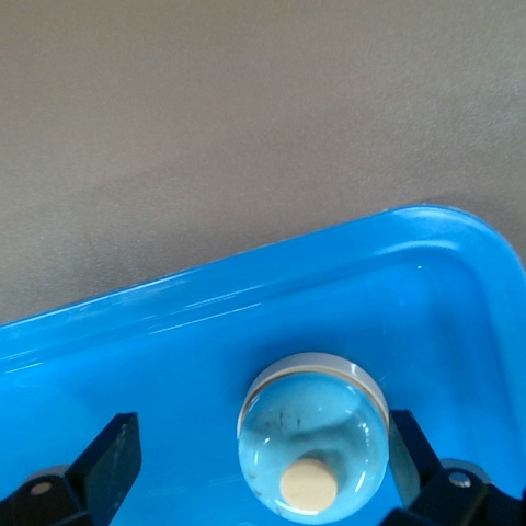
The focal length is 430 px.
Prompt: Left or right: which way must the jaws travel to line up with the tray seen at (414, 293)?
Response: Right.

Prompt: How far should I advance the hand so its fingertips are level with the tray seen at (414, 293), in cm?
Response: 1.1 cm.

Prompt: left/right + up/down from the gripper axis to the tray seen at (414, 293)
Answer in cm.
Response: 6.0 cm right, 4.7 cm up.

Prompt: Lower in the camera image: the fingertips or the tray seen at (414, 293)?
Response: The fingertips.

